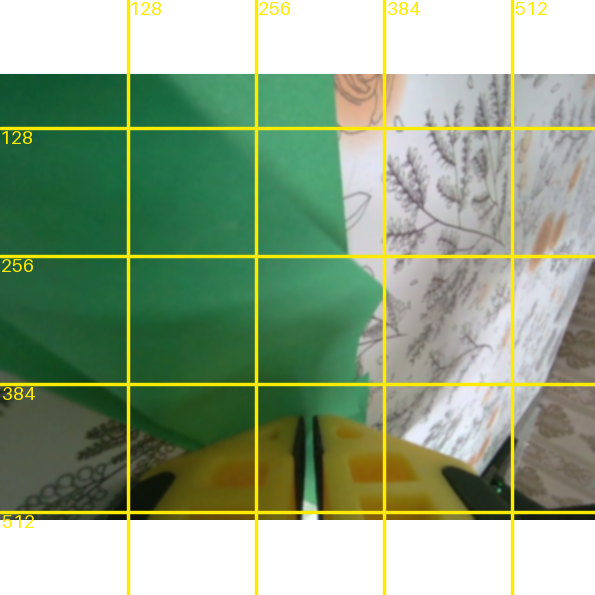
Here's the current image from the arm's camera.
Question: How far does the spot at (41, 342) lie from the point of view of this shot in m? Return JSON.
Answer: {"result_m": 0.047}

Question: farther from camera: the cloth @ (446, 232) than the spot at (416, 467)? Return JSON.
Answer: {"result": true}

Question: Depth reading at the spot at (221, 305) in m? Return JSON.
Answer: {"result_m": 0.065}

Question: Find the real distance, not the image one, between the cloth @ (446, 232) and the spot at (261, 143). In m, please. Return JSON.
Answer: {"result_m": 0.086}

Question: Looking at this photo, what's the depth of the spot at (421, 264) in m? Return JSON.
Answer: {"result_m": 0.118}

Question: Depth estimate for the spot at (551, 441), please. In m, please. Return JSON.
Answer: {"result_m": 0.601}

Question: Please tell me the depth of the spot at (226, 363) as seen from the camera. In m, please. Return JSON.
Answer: {"result_m": 0.070}

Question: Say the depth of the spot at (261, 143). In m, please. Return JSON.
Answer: {"result_m": 0.061}

